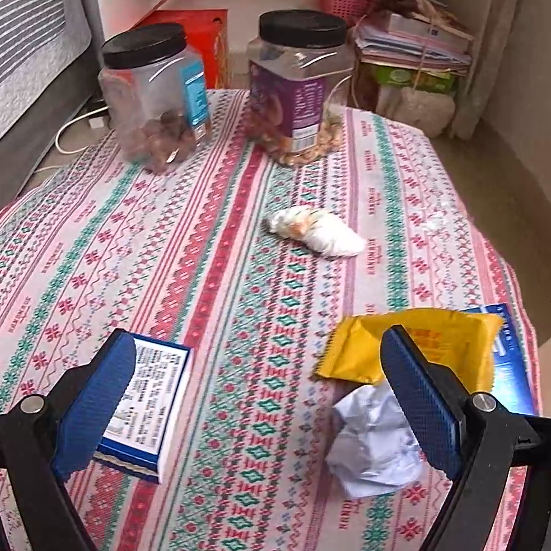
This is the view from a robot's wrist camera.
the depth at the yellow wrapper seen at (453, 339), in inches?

8.3

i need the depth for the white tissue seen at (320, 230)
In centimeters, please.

30.6

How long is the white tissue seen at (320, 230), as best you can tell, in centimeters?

8.8

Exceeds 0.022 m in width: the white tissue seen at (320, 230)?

yep

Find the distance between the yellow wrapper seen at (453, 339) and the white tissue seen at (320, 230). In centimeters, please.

15.0

